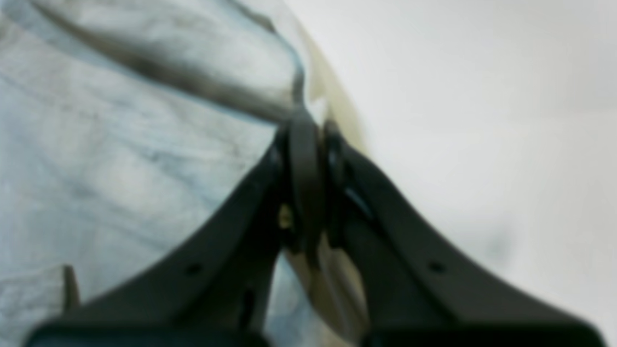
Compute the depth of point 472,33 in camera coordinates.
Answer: 0.113 m
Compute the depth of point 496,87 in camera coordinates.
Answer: 0.110 m
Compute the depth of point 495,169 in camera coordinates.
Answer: 0.107 m
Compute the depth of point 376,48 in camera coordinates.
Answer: 0.119 m
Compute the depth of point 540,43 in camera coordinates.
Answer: 0.109 m
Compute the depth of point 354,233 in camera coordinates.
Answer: 0.090 m
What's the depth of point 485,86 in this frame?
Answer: 0.110 m
